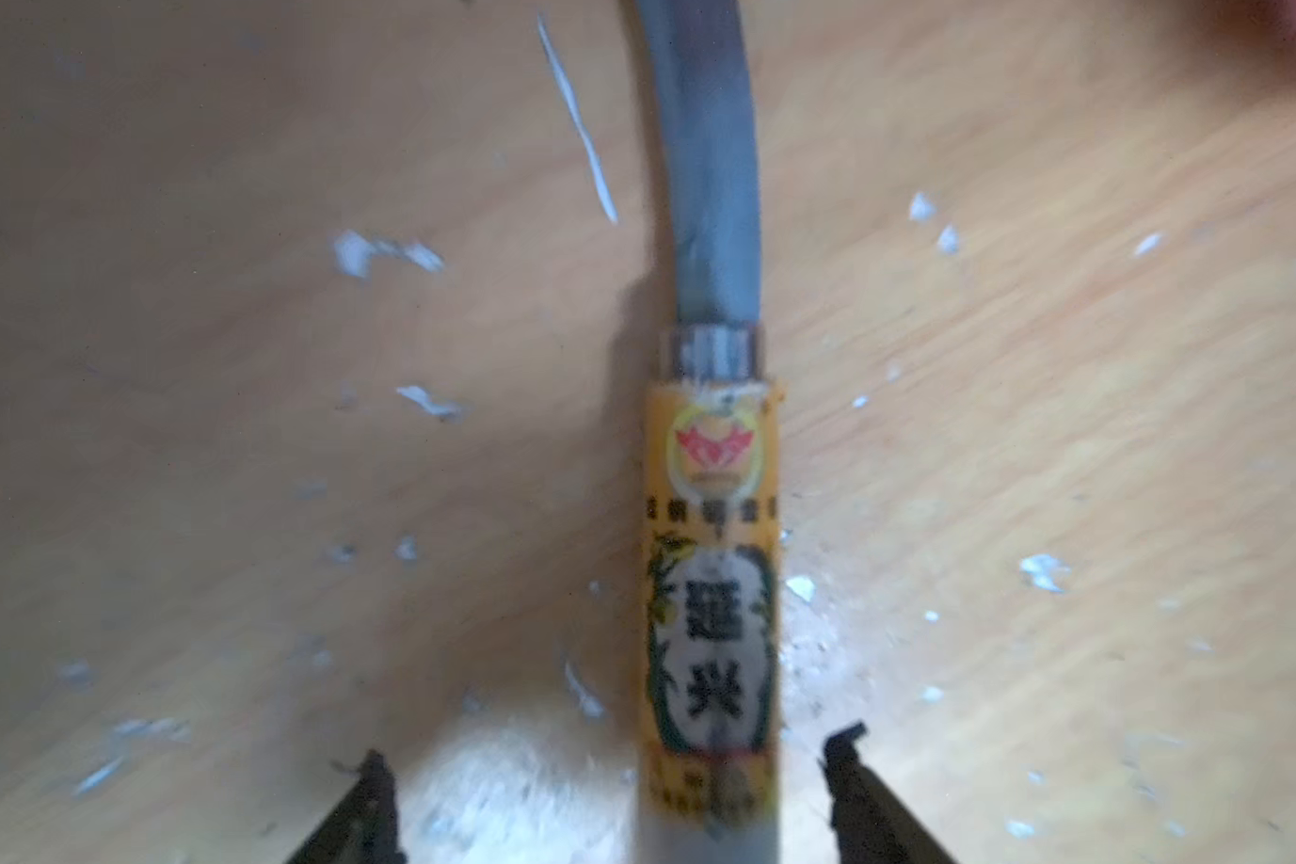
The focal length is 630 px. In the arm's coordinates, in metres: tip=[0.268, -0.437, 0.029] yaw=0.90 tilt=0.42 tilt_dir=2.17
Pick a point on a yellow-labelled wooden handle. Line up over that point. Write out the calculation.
Yellow-labelled wooden handle: at (711, 583)
Going straight down, the gripper lands at: (592, 734)
Error right in the picture ≈ 0.016 m
Error up in the picture ≈ 0.030 m
Picture right, in the arm's axes = (cos(yaw), sin(yaw)) = (cos(0.90), sin(0.90)) = (0.622, 0.783)
Picture up, in the arm's axes = (-sin(yaw), cos(yaw)) = (-0.783, 0.622)
Move = error right · picture right + error up · picture up = 0.016 · (0.622, 0.783) + 0.030 · (-0.783, 0.622) = (-0.014, 0.031) m
Target = tip + move = (0.268, -0.437) + (-0.014, 0.031) = (0.254, -0.406) m
Length of the move = √((-0.014)² + 0.031²) = 0.034 m
Lined up to begin with (within 0.02 m)? 0.034 ≥ 0.02, so no
